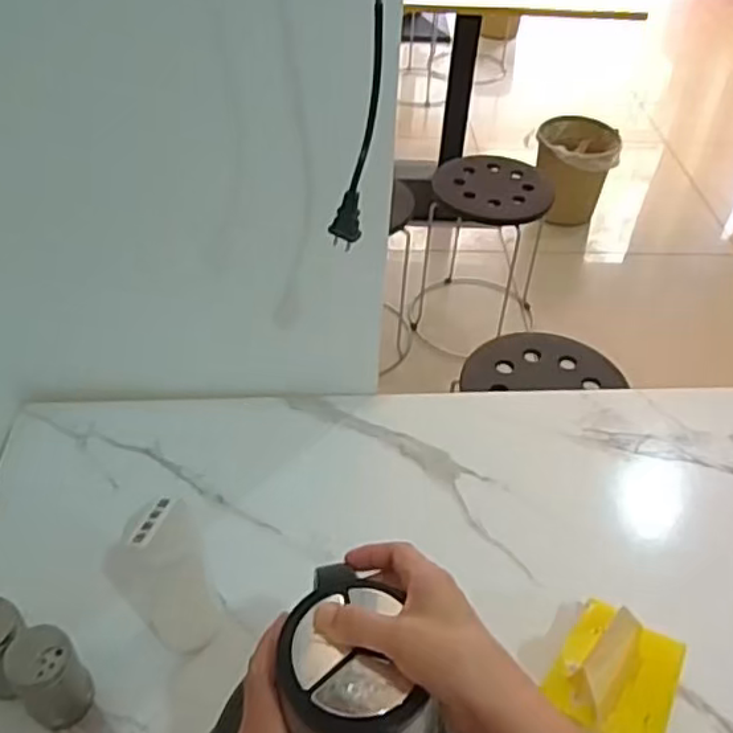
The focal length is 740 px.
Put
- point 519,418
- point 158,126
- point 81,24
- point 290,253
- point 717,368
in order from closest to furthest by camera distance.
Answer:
point 81,24, point 158,126, point 290,253, point 519,418, point 717,368

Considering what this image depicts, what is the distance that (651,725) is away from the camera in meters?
0.60

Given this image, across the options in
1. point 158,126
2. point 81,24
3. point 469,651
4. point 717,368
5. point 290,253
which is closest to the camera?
point 469,651

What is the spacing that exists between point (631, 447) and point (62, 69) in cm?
69.8

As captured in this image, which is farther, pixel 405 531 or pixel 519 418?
pixel 519 418

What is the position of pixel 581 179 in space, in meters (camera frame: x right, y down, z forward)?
(0.669, -0.582, 2.299)

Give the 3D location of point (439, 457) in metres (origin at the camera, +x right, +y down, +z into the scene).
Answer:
(0.084, 0.103, 0.844)

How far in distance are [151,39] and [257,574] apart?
49.3 cm

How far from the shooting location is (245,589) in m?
0.72

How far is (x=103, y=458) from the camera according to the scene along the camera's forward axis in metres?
0.81

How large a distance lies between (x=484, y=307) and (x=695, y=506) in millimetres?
1439

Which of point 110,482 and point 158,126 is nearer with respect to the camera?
point 158,126

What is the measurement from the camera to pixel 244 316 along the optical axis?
2.584 ft

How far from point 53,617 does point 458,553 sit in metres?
0.40

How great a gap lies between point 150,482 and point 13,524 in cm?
13.8

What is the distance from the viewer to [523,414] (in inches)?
34.92

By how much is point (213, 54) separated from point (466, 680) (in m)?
0.52

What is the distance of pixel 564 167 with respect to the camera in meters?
2.32

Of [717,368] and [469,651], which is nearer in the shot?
[469,651]

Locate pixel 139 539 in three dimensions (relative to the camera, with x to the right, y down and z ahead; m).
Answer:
(-0.173, 0.132, 0.563)

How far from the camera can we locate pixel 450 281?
2.20m

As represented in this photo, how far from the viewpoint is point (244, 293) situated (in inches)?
30.50

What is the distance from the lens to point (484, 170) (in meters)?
1.82
